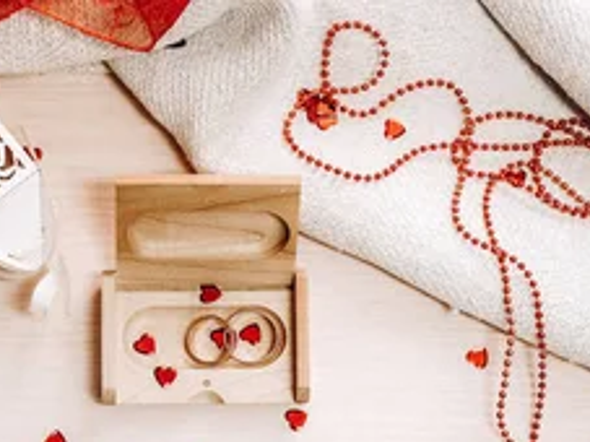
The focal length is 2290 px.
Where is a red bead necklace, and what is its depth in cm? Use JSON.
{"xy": [508, 266], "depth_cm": 102.8}
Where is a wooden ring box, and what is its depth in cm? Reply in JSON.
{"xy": [178, 276], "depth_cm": 101.5}
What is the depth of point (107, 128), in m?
1.036
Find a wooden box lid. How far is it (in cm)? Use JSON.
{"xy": [209, 230], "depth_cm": 101.1}
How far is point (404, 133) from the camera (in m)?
1.042
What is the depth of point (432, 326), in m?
1.035
